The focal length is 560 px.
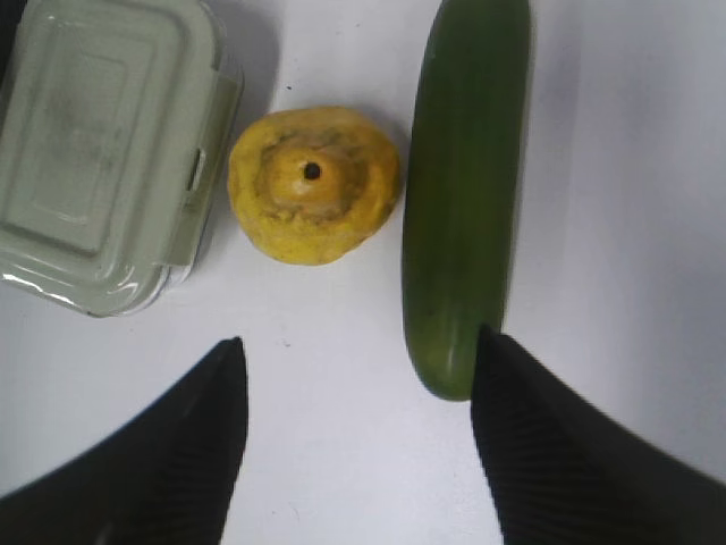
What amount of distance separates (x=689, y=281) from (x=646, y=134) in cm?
6.3

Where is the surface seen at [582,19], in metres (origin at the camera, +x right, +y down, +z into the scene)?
(0.095, -0.102, 0.246)

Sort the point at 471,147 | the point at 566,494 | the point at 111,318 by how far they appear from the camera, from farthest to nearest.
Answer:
1. the point at 111,318
2. the point at 471,147
3. the point at 566,494

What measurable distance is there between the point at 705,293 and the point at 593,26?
0.12m

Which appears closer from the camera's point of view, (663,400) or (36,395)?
(663,400)

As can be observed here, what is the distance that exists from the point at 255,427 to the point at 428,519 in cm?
9.2

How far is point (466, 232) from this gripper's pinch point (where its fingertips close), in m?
0.11

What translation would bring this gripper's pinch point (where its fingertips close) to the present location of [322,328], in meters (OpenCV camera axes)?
(-0.019, 0.012, 0.148)

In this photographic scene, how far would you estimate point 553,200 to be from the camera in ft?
0.80

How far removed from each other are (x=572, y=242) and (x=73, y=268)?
0.21 m

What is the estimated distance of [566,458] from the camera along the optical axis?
0.245ft

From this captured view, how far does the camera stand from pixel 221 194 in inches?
11.27

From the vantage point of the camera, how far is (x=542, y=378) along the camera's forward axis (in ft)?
0.32

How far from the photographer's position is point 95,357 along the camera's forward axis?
301 millimetres

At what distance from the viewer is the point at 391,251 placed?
0.26 m

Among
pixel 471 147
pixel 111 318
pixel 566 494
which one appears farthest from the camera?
pixel 111 318

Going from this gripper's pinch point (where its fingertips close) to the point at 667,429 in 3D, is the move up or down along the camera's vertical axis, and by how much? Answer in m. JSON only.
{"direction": "down", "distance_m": 0.047}

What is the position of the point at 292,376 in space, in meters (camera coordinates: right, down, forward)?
(-0.036, 0.061, 0.272)

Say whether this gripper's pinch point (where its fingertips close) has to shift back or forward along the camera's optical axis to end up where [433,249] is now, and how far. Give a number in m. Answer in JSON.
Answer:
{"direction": "forward", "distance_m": 0.096}

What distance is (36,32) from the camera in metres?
0.24

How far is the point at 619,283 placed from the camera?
0.24 metres

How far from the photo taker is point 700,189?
0.23m

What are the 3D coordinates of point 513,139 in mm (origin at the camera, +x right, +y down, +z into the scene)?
(59, -45, 222)

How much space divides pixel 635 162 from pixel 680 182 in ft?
0.06

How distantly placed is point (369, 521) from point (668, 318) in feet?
0.52

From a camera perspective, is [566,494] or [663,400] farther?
[663,400]
